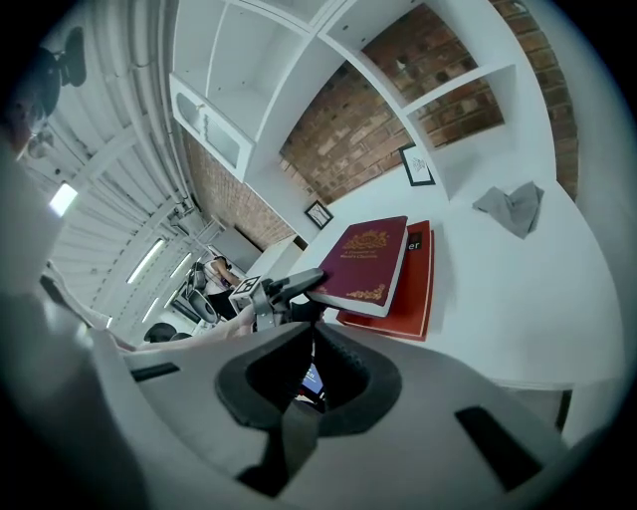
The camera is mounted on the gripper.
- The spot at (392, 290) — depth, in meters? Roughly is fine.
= 0.19
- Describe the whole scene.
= A tilted wide-angle view shows a white desk with a maroon book with gold decoration lying on a redder one, and a crumpled grey cloth nearby. White shelves stand against exposed brick, with small dark-framed items beside them. In the background are a person, a white ceiling with pipes and bright lights.
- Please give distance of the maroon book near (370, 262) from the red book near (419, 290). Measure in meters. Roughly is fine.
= 0.09
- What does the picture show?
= A gripper is near two stacked reddish books on a white surface, beside white shelving and a brick wall.
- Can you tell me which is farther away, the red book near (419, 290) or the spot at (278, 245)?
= spot at (278, 245)
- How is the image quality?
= It is a somewhat soft, strongly distorted fisheye view with dark corners.
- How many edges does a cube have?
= Twelve
